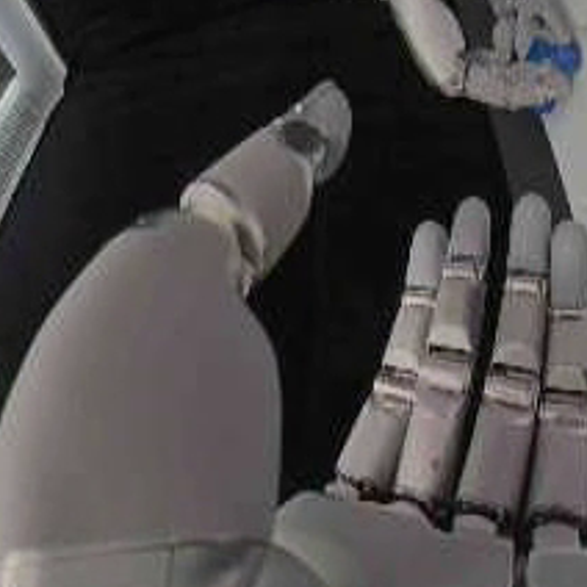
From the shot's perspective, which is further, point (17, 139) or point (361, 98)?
point (17, 139)

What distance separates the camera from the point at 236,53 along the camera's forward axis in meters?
1.242

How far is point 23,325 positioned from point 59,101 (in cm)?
98.4

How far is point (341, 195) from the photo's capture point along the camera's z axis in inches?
34.12

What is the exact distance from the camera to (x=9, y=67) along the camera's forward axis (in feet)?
4.081

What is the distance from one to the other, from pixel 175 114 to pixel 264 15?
48.4 centimetres

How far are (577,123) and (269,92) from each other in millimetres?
984

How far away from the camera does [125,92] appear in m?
1.358

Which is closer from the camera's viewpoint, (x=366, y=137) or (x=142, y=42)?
(x=366, y=137)

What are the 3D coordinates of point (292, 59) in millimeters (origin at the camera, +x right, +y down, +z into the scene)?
(-9, -610, 1137)

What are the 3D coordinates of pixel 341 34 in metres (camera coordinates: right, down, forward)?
(0.154, -0.685, 1.125)

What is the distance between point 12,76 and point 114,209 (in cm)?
86.4

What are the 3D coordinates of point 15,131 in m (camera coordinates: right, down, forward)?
(-1.206, -0.546, 1.319)

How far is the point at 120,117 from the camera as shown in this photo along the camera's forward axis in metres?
1.298

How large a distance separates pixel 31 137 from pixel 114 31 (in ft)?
1.808

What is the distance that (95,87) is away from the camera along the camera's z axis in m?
1.465

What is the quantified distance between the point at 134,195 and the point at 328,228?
2.087ft

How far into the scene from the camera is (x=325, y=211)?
33.66 inches

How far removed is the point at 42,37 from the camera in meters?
1.376

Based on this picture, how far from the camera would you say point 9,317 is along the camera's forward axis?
107.1 cm
